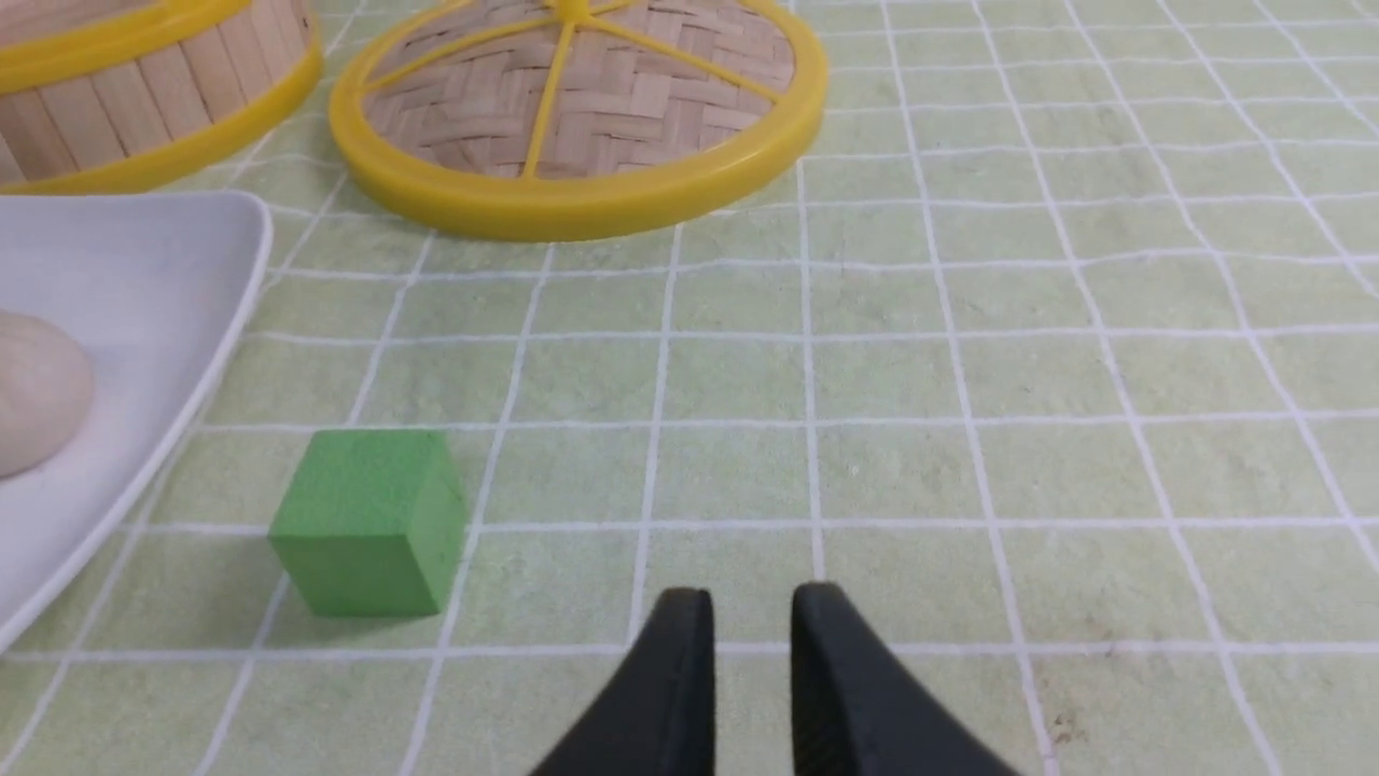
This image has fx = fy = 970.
<question>Find the true width of the small green cube. [inches]</question>
<answer>Around 1.9 in, I'd say.</answer>
<question>closer to camera: the plate or the small green cube?</question>
<answer>It's the small green cube.</answer>
<question>Estimate the distance that separates the plate @ [131, 267] and the small green cube @ [366, 535]. [inches]</question>
<answer>The distance is about 7.8 in.</answer>
